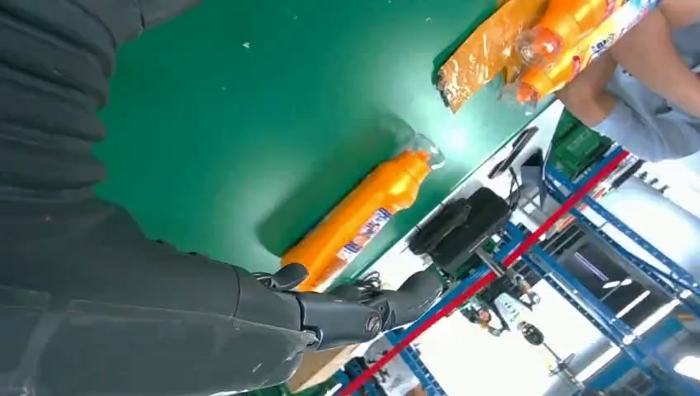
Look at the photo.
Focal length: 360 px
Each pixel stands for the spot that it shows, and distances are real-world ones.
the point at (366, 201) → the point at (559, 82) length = 34.7 centimeters
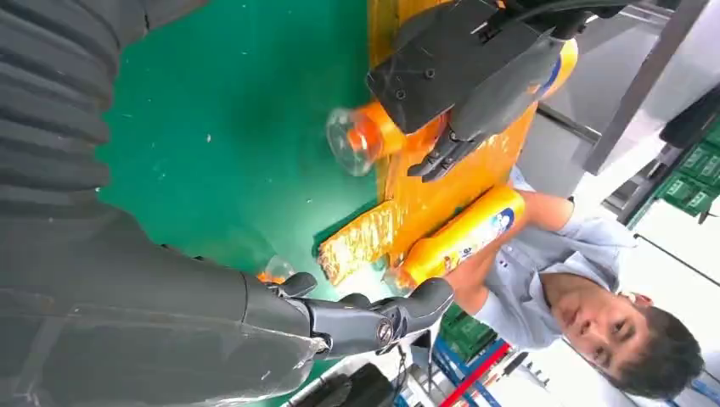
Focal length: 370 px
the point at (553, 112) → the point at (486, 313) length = 66.2 centimeters
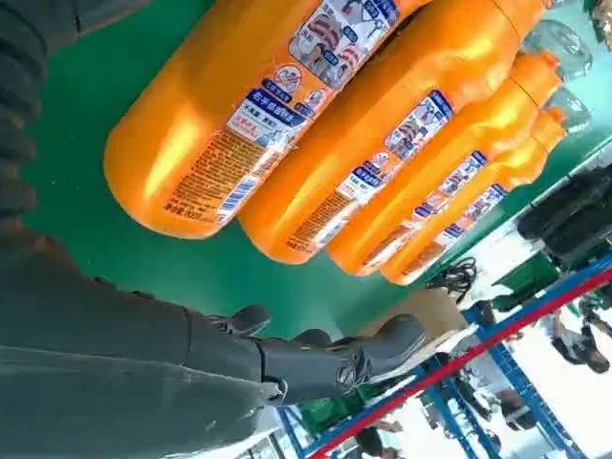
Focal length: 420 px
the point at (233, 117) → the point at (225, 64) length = 2.5 centimeters
